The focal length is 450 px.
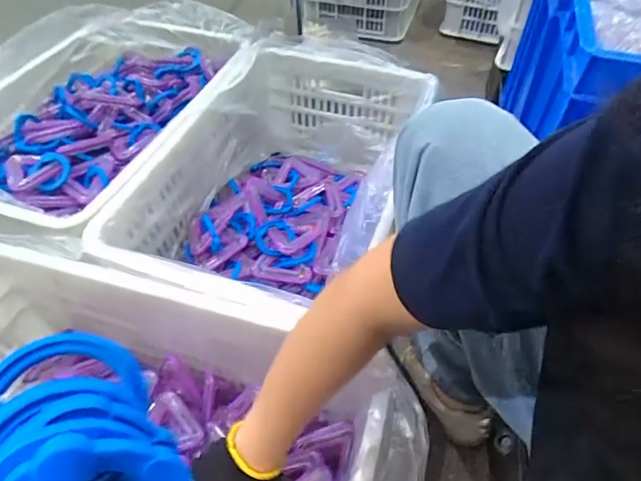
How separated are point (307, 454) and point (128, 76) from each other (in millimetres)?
735

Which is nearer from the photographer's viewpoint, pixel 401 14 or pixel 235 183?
pixel 235 183

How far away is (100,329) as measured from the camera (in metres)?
0.641

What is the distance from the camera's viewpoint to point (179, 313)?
51.9 centimetres

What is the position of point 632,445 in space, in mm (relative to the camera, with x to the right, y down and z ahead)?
(166, 109, 239)

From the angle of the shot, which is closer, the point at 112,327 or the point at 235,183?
the point at 112,327

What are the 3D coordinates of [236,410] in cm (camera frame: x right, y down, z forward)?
(-12.2, 24.7, 65.2)

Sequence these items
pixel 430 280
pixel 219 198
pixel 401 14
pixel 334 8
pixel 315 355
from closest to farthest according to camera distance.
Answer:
1. pixel 430 280
2. pixel 315 355
3. pixel 219 198
4. pixel 334 8
5. pixel 401 14

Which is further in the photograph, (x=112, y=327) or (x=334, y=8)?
(x=334, y=8)

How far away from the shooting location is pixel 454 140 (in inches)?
16.53

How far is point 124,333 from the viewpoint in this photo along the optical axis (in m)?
0.644

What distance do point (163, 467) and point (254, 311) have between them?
343mm

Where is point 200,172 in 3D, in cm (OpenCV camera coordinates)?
(-20.8, -11.8, 77.8)

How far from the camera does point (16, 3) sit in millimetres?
1096

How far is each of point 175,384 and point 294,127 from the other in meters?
0.560

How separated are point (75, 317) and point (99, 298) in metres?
0.101

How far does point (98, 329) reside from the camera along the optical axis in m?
0.639

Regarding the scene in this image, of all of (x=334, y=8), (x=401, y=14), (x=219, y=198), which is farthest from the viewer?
(x=401, y=14)

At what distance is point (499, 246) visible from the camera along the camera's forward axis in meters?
0.249

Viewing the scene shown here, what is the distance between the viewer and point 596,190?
0.199 m

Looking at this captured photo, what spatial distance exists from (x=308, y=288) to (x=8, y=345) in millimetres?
439

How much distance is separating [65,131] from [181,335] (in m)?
0.448

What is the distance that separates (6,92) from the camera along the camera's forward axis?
84.5 cm
